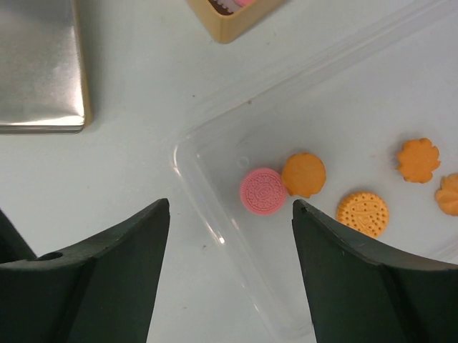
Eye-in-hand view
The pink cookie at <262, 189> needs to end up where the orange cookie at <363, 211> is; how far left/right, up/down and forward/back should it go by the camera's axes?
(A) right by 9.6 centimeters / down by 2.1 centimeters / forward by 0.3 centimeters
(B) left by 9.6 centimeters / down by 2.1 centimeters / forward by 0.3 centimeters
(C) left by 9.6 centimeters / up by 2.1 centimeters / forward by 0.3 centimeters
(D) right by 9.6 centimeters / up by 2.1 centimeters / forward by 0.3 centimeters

A

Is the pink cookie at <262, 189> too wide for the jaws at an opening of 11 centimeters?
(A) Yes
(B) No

B

